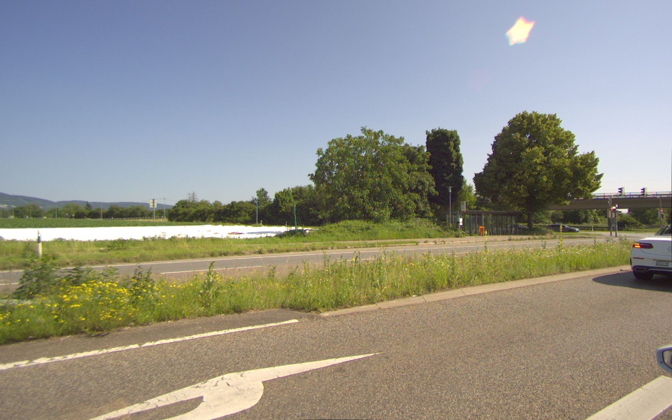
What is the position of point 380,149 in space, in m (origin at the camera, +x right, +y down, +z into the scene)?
(4.01, -5.77, 33.04)

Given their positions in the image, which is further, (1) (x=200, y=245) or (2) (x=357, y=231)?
(2) (x=357, y=231)

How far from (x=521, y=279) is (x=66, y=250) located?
615 inches

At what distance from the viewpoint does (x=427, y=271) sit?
7.56 metres

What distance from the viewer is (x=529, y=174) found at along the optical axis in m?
39.2

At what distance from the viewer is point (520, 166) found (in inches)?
1549

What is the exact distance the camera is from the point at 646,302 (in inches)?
232

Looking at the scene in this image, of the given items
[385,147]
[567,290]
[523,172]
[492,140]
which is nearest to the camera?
[567,290]

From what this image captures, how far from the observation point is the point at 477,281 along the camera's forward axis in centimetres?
698

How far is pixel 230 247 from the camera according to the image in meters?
16.8

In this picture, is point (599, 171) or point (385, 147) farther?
point (599, 171)

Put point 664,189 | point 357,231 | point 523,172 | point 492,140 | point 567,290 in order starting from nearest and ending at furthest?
1. point 567,290
2. point 357,231
3. point 523,172
4. point 492,140
5. point 664,189

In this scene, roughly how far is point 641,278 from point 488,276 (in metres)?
4.04

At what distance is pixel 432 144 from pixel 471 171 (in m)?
6.17

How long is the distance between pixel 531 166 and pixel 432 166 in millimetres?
12391

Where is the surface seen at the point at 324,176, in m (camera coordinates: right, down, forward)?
(-1.63, -3.94, 39.01)

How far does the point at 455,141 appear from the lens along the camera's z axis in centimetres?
4328

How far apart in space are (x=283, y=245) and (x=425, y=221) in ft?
77.9

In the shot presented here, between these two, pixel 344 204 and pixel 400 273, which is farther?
pixel 344 204

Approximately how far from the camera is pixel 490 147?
4625 centimetres

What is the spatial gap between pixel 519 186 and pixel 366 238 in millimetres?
22522

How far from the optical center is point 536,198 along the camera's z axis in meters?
41.8

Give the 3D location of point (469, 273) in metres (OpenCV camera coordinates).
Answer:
(2.81, 1.25, 7.39)
